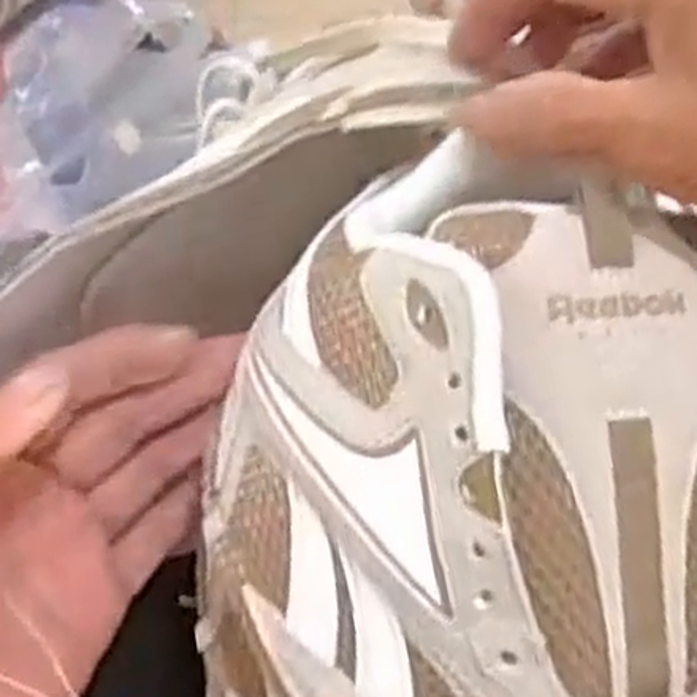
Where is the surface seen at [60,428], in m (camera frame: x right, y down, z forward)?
(-0.077, 0.022, 0.321)

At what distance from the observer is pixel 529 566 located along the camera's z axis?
0.843 feet

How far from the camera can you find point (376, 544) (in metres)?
0.257

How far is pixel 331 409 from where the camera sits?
26.7cm

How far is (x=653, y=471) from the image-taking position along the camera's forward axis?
0.847 ft

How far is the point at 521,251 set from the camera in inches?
10.36

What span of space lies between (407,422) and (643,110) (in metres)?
0.091

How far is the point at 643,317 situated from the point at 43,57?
1.052m

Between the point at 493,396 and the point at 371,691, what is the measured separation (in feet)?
0.256

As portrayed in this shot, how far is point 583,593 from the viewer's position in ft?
0.838

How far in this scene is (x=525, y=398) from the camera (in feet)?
0.844

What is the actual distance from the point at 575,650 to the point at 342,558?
57mm

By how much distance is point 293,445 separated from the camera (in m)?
0.274

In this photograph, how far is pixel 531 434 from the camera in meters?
0.257

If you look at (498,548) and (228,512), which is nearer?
(498,548)

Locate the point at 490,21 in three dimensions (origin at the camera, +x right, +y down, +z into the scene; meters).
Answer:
(0.038, -0.089, 0.299)

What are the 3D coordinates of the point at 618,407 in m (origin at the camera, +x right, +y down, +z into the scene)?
(0.063, 0.014, 0.259)

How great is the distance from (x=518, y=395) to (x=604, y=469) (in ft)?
0.087

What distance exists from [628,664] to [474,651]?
0.119 feet

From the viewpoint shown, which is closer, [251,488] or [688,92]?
[688,92]

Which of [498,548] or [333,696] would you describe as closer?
[498,548]
